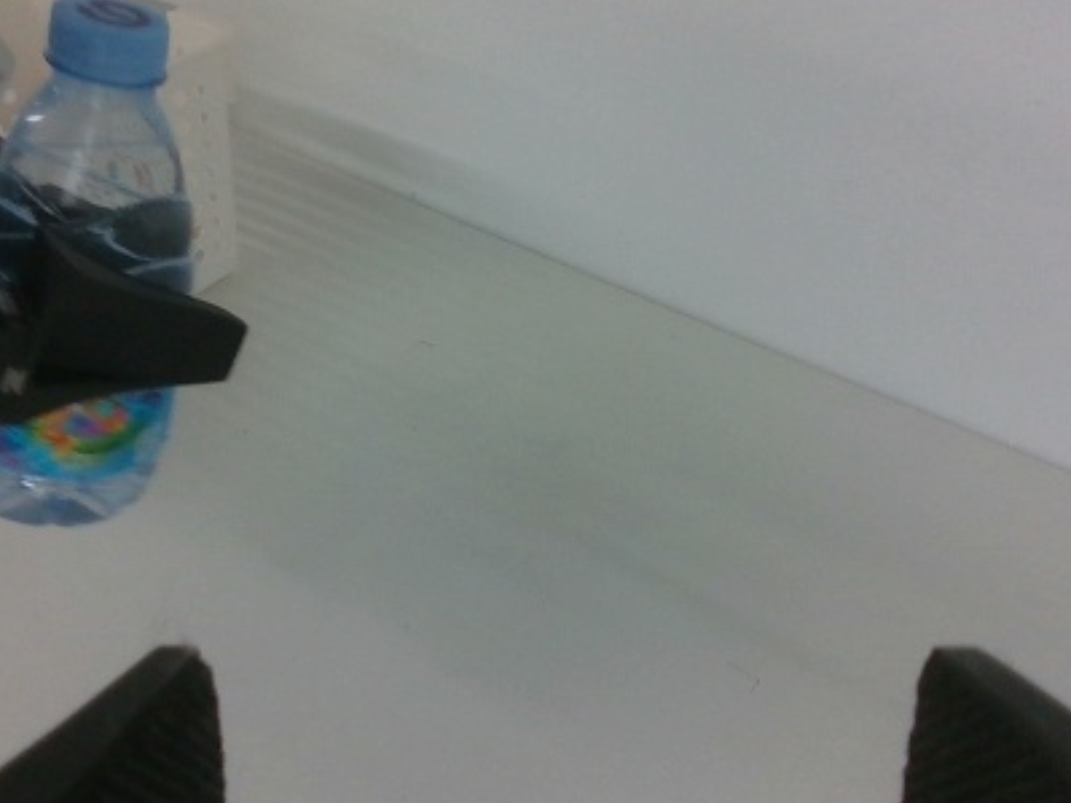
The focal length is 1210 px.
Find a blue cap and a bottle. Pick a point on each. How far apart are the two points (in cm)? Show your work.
Blue cap: pixel (106, 28), depth ≈ 32.7 cm
Bottle: pixel (87, 175), depth ≈ 33.2 cm
Difference in the image plane ≈ 3.9 cm
Depth difference = 33.2 − 32.7 = 0.5 cm
Straight-line distance = √(difference in the image plane² + depth difference²) = √(3.9² + 0.5²) = 3.9 cm
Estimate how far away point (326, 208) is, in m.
0.823
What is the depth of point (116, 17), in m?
0.336
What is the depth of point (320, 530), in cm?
57.8
